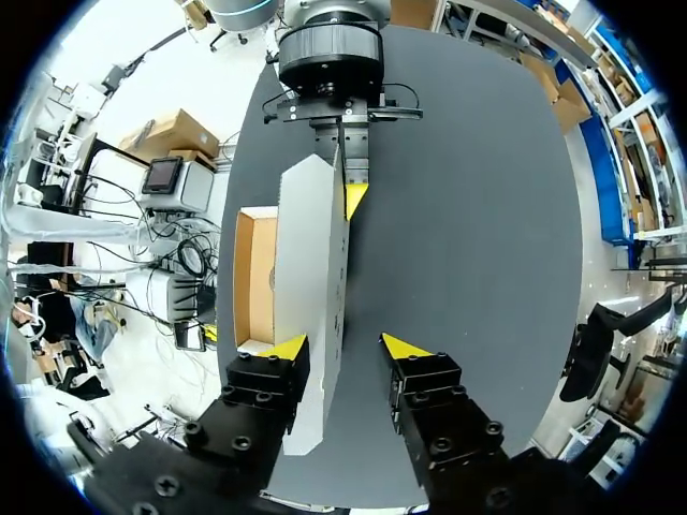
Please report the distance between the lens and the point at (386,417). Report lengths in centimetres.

Approx. 29.3 cm.

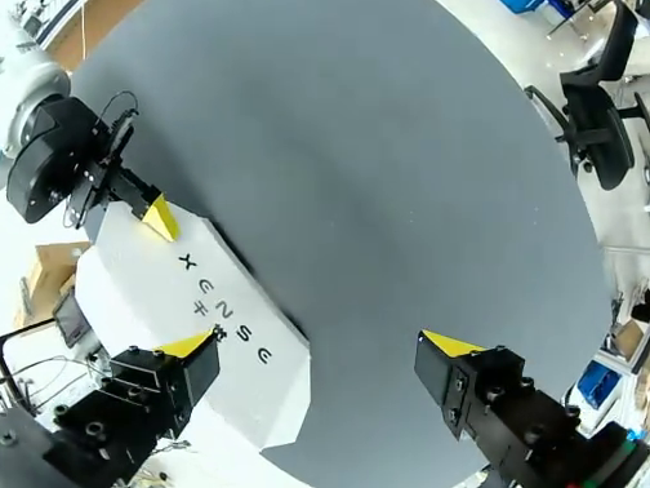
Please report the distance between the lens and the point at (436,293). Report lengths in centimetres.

Approx. 31.6 cm.

